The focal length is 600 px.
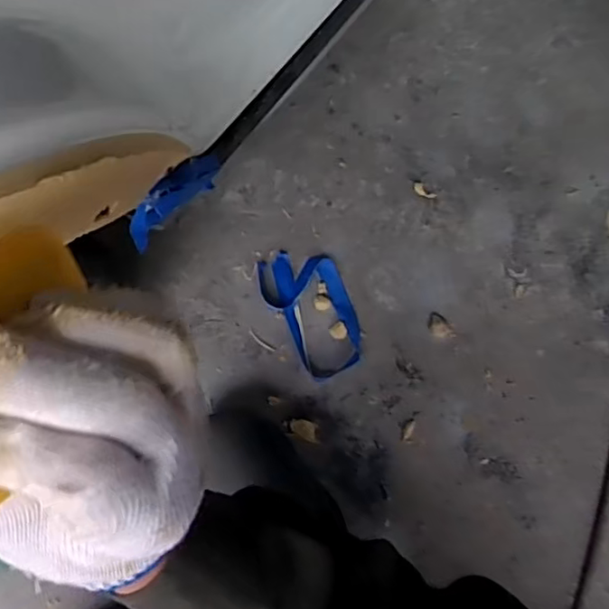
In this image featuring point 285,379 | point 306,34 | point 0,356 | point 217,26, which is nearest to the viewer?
point 0,356

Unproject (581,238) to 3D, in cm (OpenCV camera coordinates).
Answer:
(41.1, -9.7, 88.7)

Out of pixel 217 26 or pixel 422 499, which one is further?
pixel 422 499

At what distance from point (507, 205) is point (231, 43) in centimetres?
52.9

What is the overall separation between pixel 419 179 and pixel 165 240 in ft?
1.245

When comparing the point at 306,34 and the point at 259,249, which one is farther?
the point at 259,249

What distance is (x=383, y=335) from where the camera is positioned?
85.2 cm

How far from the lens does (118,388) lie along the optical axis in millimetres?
175

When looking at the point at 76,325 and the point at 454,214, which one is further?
the point at 454,214

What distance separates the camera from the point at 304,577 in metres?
0.314

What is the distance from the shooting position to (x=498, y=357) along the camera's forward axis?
0.854m

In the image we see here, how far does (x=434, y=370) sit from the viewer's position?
2.769 feet

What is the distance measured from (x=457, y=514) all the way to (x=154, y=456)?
0.742m

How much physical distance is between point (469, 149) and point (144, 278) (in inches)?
19.94

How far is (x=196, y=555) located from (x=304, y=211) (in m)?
0.635

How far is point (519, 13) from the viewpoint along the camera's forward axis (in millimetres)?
917

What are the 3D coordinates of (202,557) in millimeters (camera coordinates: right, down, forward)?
(-48, 120, 283)

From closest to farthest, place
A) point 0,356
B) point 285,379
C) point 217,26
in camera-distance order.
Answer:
point 0,356 < point 217,26 < point 285,379

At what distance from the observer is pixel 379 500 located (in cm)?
82.3

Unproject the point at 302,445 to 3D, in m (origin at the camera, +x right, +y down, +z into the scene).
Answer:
(-0.003, 0.192, 0.812)

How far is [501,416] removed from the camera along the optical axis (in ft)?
2.782

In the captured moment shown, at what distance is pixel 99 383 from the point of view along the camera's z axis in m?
0.173

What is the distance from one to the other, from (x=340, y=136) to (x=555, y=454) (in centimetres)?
55.2
